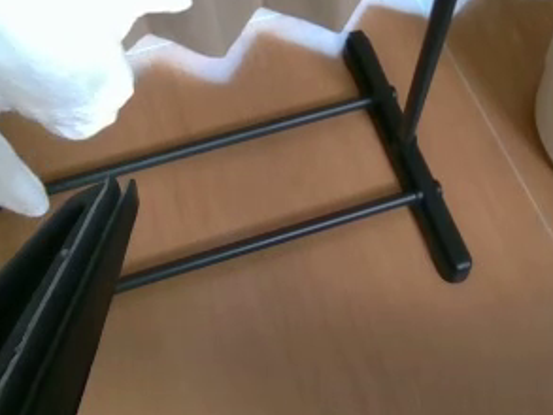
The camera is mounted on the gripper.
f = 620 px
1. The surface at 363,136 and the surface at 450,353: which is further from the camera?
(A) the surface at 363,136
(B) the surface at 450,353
A
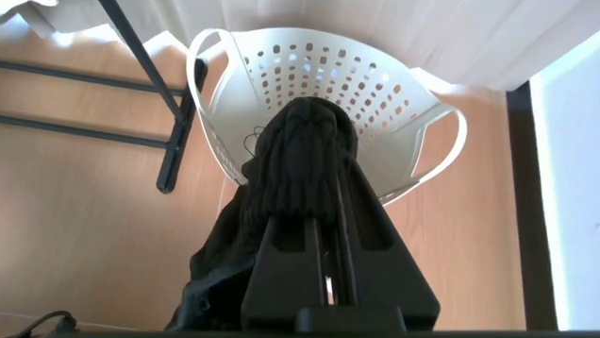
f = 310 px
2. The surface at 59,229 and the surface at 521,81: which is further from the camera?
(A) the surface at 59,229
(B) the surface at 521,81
B
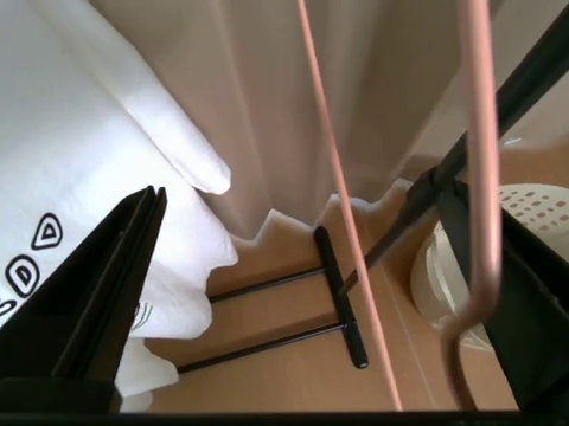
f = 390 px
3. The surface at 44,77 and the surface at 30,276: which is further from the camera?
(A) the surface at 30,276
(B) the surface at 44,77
A
